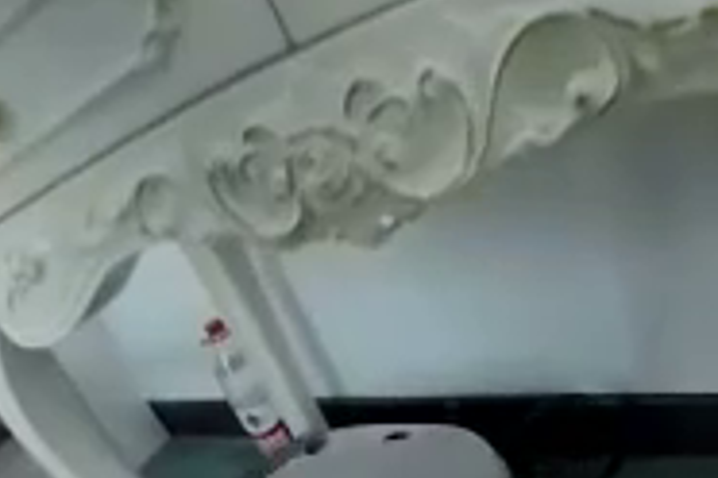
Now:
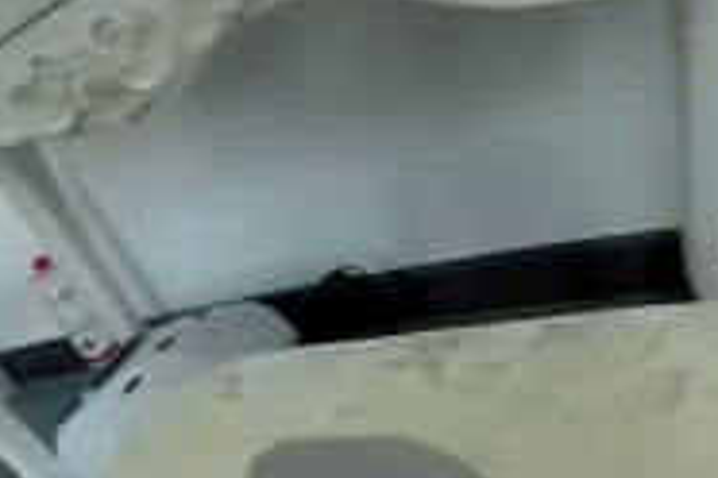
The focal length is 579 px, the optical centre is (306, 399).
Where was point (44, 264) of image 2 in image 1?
[218, 329]
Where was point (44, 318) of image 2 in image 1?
[209, 380]
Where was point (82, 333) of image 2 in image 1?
[249, 406]
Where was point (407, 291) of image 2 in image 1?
[639, 420]
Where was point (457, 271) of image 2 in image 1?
[701, 409]
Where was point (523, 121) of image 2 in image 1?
out of view
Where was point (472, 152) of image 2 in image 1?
out of view
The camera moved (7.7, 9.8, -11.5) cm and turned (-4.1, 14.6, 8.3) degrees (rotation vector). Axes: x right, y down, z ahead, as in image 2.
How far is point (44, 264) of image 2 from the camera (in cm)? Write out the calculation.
Match in image 1: (218, 329)
Lens distortion: too large to triangulate
Depth ≈ 93.6 cm
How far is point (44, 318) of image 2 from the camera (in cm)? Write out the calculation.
Match in image 1: (209, 380)
Lens distortion: too large to triangulate
Depth ≈ 115.7 cm
